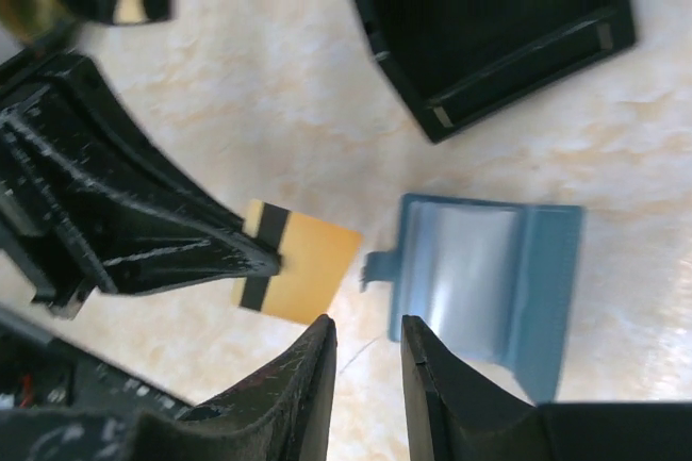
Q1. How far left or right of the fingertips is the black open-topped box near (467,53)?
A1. Right: 5.9 cm.

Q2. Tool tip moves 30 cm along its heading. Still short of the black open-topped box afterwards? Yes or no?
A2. No.

